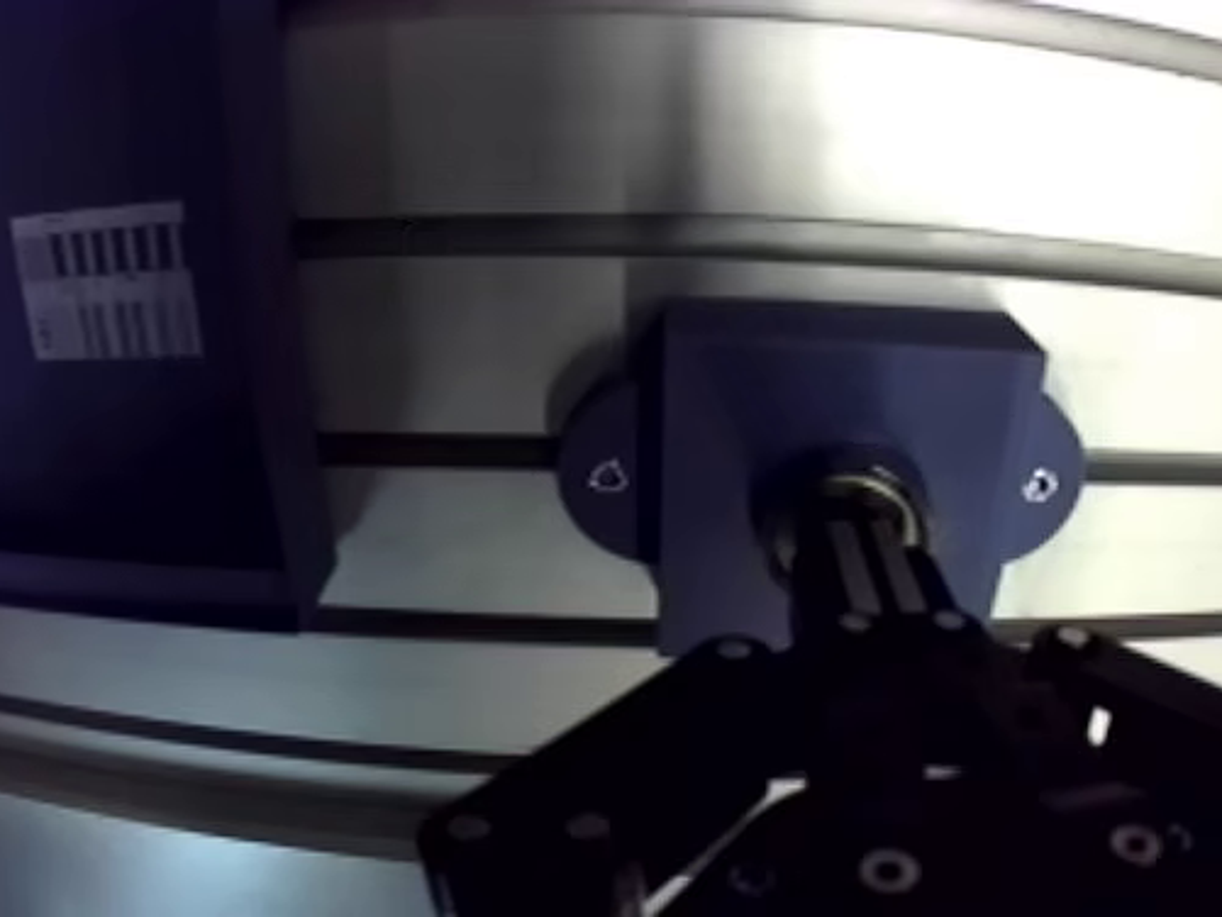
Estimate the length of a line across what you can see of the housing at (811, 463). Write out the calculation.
Real span: about 11.6 cm
Endpoints: (560, 487), (1077, 438)
Span in the image = sqrt((1077 - 560)^2 + (487 - 438)^2) = 519 px
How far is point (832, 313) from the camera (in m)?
0.183
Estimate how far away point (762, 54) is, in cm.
16.8
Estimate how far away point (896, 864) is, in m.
0.080
